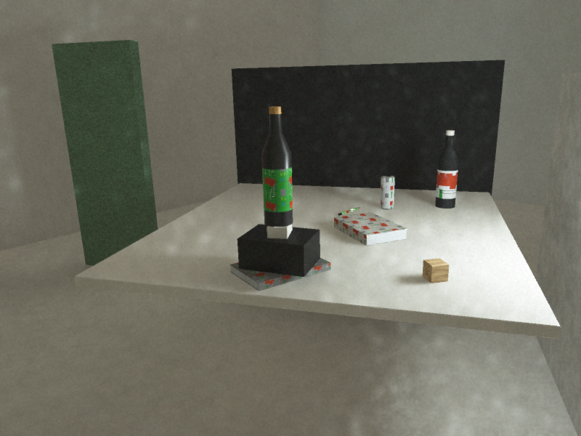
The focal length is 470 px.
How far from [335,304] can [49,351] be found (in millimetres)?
1570

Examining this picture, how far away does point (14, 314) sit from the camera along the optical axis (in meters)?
2.425

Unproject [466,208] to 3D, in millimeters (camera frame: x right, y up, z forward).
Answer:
(693, 36, 1855)

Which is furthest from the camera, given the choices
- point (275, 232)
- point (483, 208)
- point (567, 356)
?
point (483, 208)

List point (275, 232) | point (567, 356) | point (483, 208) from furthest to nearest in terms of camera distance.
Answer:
1. point (483, 208)
2. point (567, 356)
3. point (275, 232)

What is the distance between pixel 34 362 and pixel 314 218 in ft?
4.398

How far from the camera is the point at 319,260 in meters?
1.304

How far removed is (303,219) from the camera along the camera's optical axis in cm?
177.2

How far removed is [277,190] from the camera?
1.193 metres

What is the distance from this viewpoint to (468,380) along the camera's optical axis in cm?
181.1

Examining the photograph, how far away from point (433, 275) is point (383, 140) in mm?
1106

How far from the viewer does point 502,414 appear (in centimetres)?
162.4

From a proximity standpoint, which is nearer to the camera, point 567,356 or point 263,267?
point 263,267

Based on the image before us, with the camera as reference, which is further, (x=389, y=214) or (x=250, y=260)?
(x=389, y=214)

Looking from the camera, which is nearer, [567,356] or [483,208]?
[567,356]

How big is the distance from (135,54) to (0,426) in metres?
1.903

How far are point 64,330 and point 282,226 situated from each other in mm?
1559

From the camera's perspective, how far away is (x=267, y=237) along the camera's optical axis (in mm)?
1229

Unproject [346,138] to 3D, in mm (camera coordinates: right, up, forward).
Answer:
(261, 373, 2215)

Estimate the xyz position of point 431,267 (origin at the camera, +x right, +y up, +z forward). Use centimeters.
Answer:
(35.4, -12.5, 118.2)

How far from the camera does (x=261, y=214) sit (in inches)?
72.57

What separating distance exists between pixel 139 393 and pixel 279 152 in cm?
116.1

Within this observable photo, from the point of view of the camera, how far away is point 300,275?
1.198 meters
